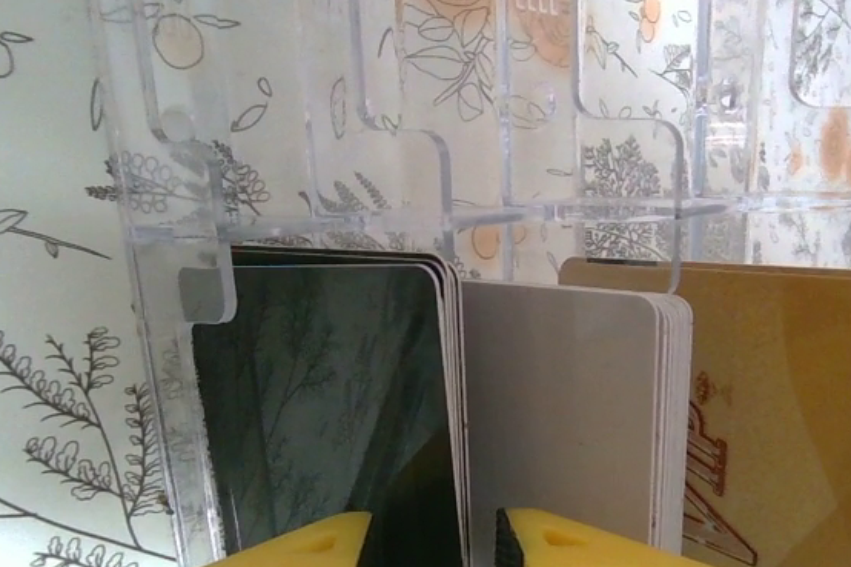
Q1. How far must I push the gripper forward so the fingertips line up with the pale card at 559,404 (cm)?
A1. 0.8

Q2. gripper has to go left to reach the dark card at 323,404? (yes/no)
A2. Yes.

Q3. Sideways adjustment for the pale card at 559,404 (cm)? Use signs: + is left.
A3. -1.8

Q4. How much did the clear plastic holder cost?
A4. Can't tell from the photo.

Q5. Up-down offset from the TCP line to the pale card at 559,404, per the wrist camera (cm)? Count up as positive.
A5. 1.9

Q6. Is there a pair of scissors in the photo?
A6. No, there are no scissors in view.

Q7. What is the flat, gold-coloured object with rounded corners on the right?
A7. It is a gold-coloured card with VIP lettering on it.

